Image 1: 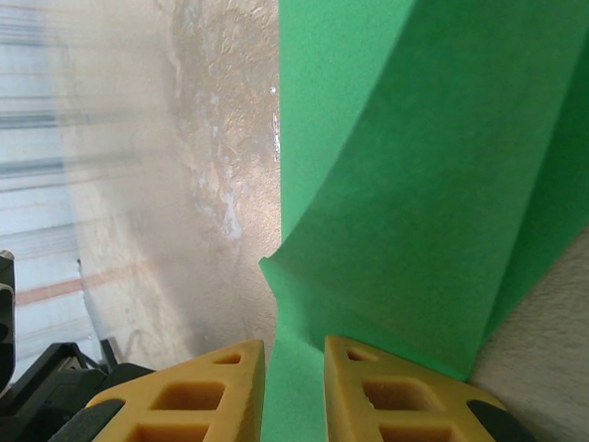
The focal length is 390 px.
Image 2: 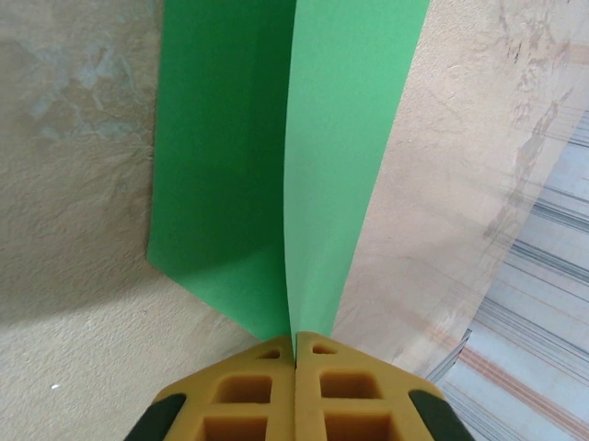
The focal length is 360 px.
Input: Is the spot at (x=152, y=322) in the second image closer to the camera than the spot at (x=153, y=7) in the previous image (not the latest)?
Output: Yep.
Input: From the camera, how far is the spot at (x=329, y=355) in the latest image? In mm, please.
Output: 78
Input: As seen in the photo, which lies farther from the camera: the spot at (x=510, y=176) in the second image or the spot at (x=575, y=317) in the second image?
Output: spot at (x=575, y=317) in the second image
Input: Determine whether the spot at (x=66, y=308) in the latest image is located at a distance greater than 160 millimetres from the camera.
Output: Nope.
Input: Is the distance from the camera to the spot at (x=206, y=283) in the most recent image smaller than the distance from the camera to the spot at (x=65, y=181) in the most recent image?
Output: Nope.
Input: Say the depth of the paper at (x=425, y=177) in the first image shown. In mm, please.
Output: 66
